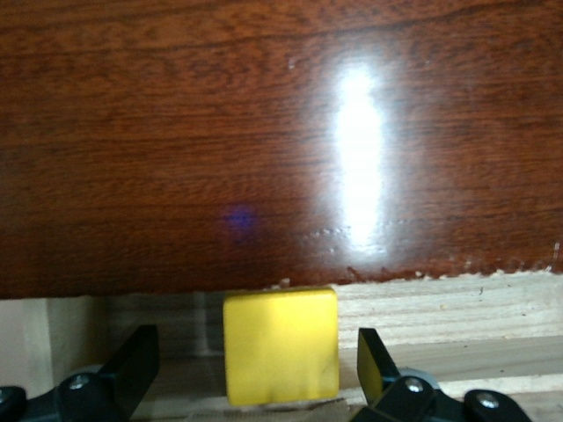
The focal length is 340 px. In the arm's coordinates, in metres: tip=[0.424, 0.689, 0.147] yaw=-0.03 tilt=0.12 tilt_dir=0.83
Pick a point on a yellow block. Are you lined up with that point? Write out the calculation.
Yellow block: pixel (281, 345)
Spot straight below the gripper: (261, 336)
Error right in the image ~ 0.009 m
Error up in the image ~ 0.001 m
Image right, in the arm's axes = (cos(yaw), sin(yaw)) = (cos(-0.03), sin(-0.03)) = (1.000, -0.030)
Image up, in the arm's axes = (-sin(yaw), cos(yaw)) = (0.030, 1.000)
Move = error right * image right + error up * image up = 0.009 * (1.000, -0.030) + 0.001 * (0.030, 1.000) = (0.009, 0.001) m
Goal = tip + move = (0.424, 0.689) + (0.009, 0.001) = (0.433, 0.690) m
Distance to move = sqrt(0.009**2 + 0.001**2) = 0.009 m
Lined up (within 0.02 m)? 0.009 < 0.02, so yes
